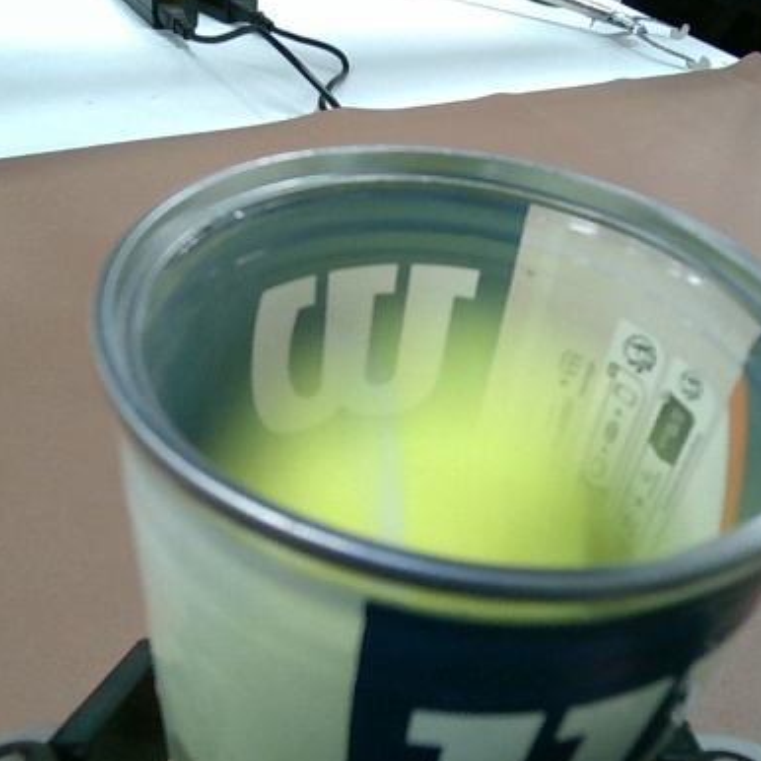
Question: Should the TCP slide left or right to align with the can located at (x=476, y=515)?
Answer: The can located at (x=476, y=515)? right.

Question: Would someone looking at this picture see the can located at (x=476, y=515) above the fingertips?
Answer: Yes.

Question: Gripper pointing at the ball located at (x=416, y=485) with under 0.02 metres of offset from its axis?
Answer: No

